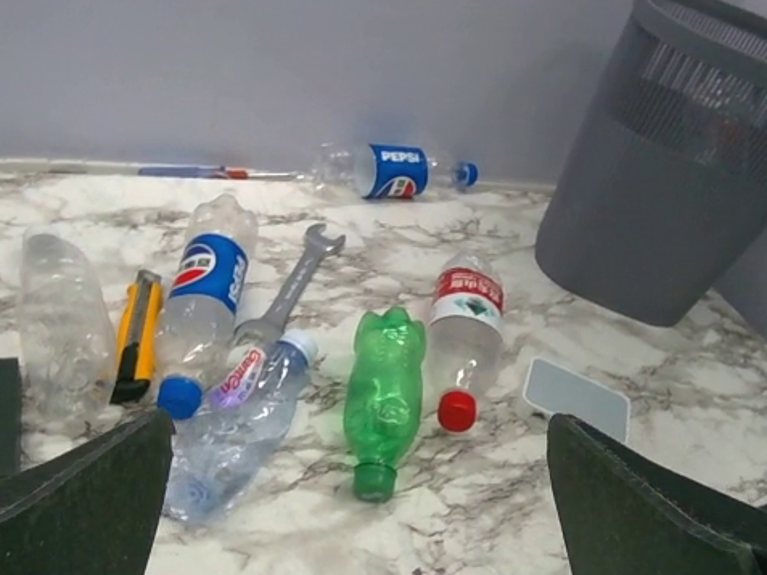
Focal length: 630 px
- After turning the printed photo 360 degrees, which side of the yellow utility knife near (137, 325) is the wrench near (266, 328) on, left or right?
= right
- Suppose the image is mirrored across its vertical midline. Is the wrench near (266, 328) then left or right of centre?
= right
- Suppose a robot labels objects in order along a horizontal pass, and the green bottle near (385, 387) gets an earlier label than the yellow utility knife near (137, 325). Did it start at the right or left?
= right
